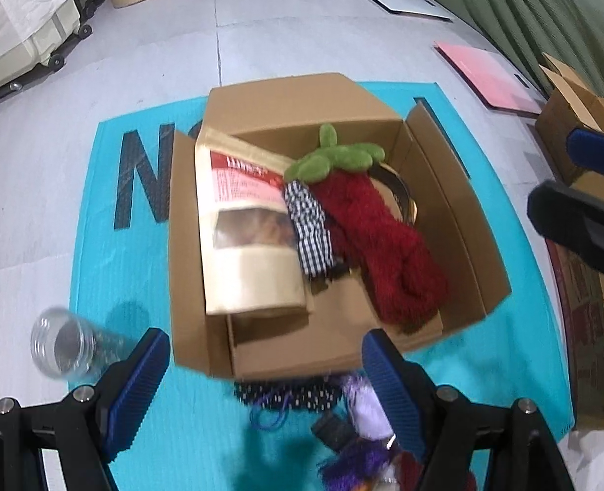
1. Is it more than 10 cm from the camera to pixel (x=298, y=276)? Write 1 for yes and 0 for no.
1
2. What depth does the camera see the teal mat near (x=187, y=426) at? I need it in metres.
0.257 m.
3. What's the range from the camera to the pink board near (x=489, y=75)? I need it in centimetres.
54.7 cm.
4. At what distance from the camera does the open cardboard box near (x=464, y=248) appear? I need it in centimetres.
25.9 cm.
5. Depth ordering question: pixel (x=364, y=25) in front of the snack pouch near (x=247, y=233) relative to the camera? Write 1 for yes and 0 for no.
0
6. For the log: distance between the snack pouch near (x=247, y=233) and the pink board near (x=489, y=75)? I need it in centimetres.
70.4 cm.
